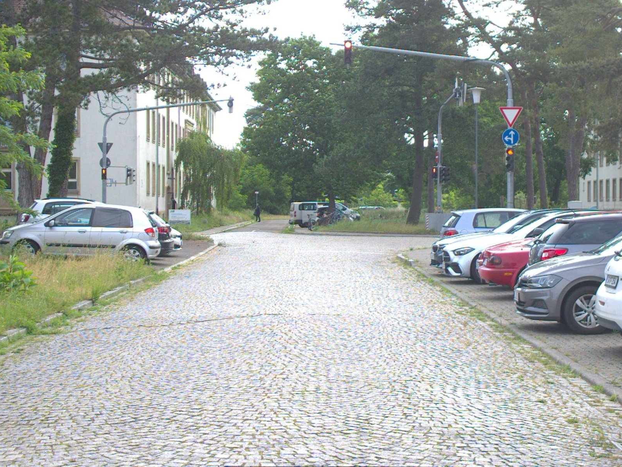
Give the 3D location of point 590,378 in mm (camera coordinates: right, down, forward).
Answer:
(2658, 1368, 12646)

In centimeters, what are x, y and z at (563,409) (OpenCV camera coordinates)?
(198, 137, 1043)

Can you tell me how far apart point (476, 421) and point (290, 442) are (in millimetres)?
1662

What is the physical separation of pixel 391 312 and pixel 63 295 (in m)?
4.65

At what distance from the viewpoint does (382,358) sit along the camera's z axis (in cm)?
1315

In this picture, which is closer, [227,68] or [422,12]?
[227,68]

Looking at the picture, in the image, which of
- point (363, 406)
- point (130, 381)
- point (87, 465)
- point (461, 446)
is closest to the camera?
point (87, 465)

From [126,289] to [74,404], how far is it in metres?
13.4

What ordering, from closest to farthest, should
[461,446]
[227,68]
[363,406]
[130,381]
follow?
[461,446] < [363,406] < [130,381] < [227,68]

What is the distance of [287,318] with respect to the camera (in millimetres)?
17301

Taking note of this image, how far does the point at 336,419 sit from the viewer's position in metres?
9.55

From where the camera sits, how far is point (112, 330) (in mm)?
15965

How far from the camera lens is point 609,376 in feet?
41.0

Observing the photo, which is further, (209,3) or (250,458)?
(209,3)

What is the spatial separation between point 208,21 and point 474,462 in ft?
147

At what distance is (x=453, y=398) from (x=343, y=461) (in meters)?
2.78

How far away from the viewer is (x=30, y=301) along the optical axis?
1763 cm

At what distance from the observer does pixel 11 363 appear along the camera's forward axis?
43.4 feet

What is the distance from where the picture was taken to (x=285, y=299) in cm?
2044

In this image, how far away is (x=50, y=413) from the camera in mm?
9656

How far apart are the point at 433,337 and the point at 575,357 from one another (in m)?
2.02

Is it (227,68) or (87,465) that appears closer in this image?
(87,465)

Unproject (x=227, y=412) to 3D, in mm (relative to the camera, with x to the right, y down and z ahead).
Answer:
(-603, 1279, 9591)
